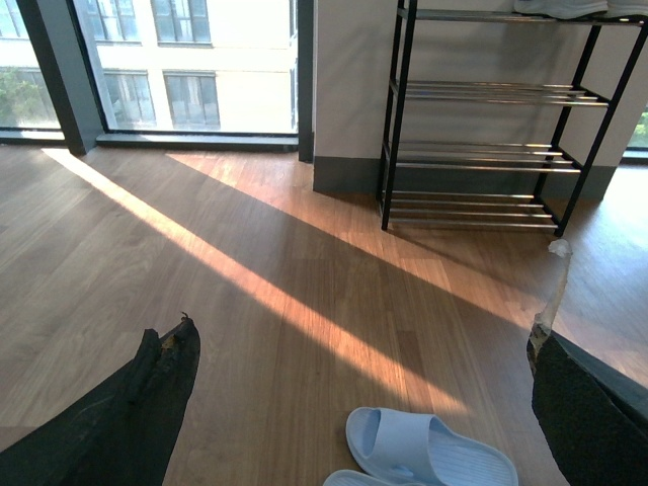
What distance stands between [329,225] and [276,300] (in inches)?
13.08

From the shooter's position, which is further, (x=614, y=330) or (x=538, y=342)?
(x=614, y=330)

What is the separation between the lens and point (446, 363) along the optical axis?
71.8 centimetres

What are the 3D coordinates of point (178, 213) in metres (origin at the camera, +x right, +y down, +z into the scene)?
(-0.423, -0.103, 1.179)

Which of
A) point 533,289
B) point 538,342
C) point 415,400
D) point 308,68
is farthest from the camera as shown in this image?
point 308,68

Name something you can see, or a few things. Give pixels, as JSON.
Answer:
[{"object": "wall", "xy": [344, 91]}]

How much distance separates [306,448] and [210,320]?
12.83 inches

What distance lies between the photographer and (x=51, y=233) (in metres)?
1.082

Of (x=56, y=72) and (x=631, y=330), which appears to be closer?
(x=631, y=330)

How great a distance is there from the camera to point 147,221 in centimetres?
113.9

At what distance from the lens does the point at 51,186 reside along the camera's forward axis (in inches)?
52.97

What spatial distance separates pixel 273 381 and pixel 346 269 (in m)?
0.338

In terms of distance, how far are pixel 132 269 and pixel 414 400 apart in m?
0.690

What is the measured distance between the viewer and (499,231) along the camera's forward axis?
108.2 centimetres

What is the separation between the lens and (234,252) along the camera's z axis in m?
1.001

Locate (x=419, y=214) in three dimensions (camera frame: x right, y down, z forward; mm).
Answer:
(278, -99, 1168)

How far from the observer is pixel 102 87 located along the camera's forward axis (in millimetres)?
1587

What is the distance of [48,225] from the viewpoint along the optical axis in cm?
112.0
